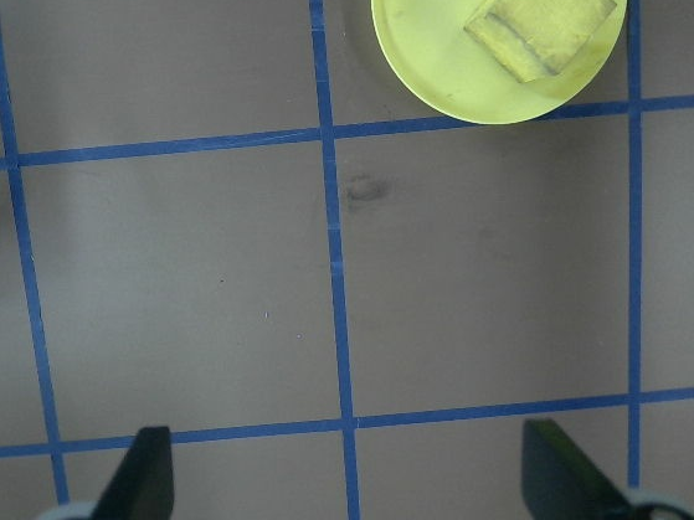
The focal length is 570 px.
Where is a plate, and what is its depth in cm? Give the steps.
Pixel: (433, 35)
Opposite edges: (374, 24), (622, 24)
Size in the image = 622 - 374 = 248 px
Actual size ≈ 17.7 cm
Distance = focal length × actual size / size in the image = 570 × 17.7 / 248 = 40.7 cm
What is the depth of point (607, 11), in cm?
36.4
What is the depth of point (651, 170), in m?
0.444
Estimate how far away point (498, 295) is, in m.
0.458
